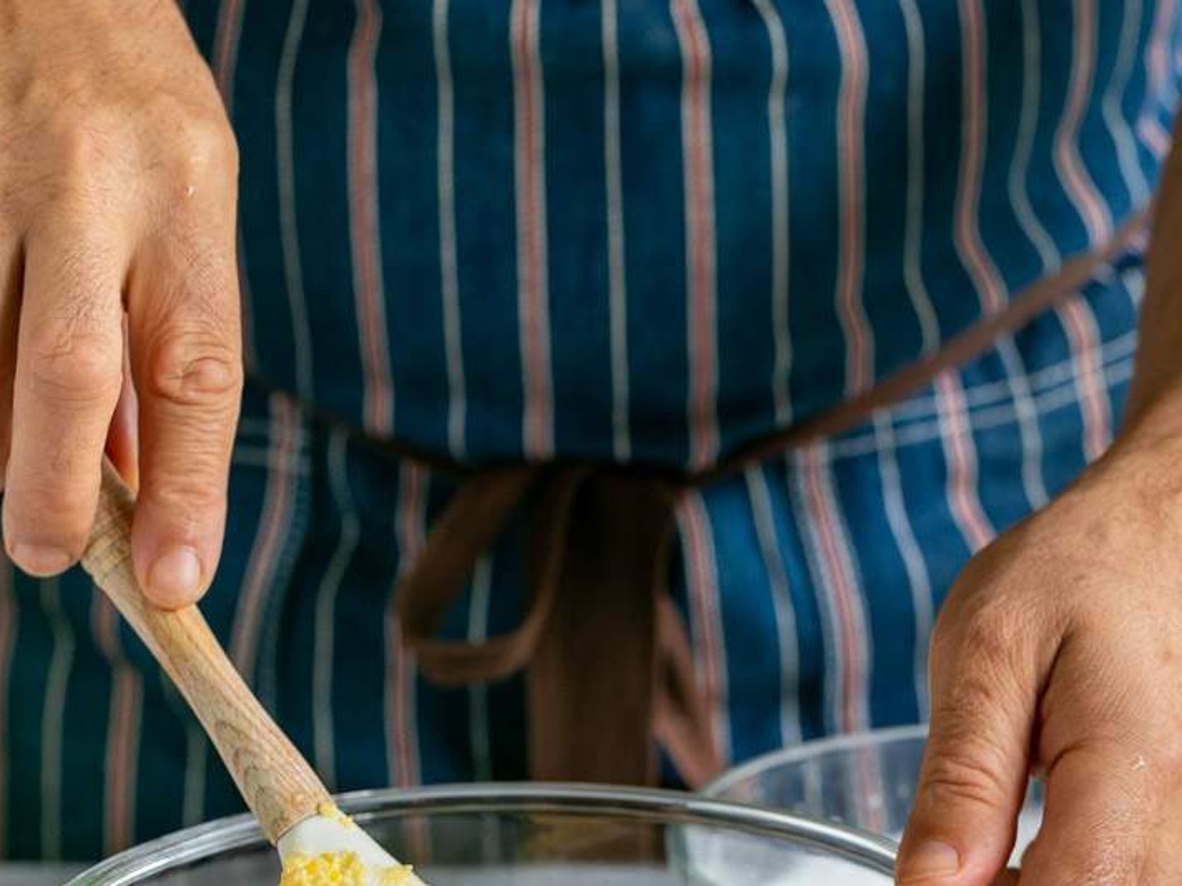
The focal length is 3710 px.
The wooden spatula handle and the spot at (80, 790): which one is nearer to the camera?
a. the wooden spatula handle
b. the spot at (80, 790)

a

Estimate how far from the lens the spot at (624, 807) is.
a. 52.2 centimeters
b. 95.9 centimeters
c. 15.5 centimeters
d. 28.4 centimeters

b

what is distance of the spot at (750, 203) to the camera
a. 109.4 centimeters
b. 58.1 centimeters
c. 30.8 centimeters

a

